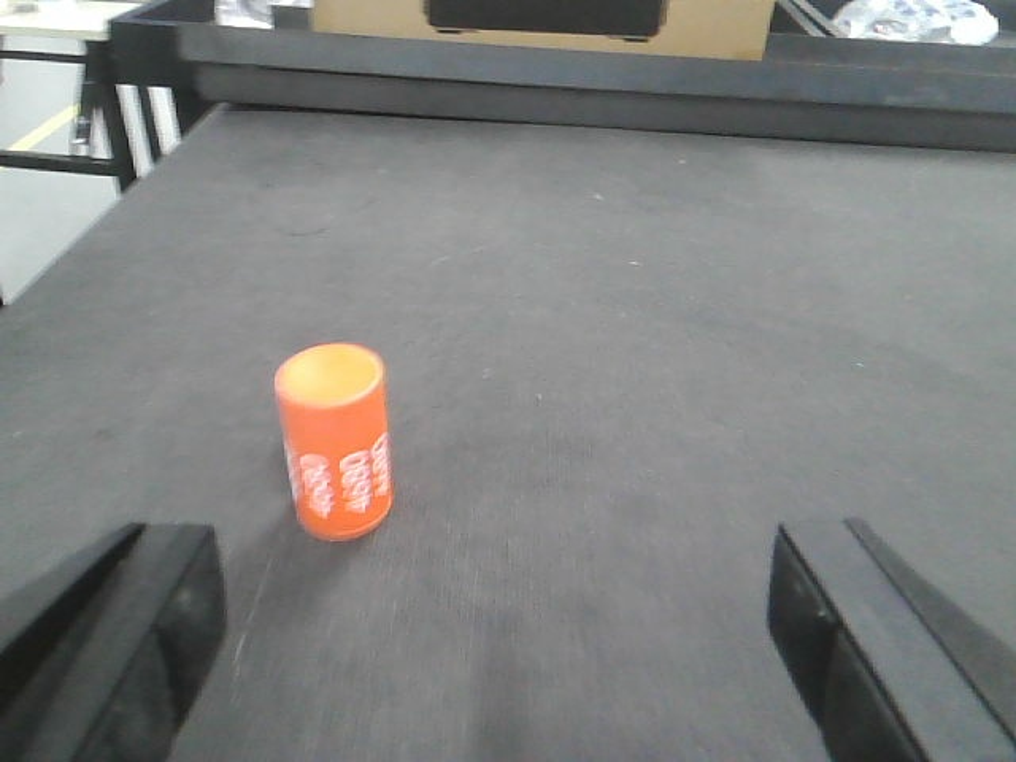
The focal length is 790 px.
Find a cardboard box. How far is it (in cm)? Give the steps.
Position in the image: (654, 27)
Opposite edges: (315, 30), (767, 30)
Span in the image = 767 − 315 = 452 px
True span ≈ 44.9 cm
Distance = focal length × true span / span in the image = 790 × 44.9 / 452 = 78.5 cm
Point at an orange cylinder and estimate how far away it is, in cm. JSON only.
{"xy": [329, 388], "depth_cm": 32.8}
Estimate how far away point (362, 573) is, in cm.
34.5
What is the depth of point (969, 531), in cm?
38.5
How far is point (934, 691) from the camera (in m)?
0.078
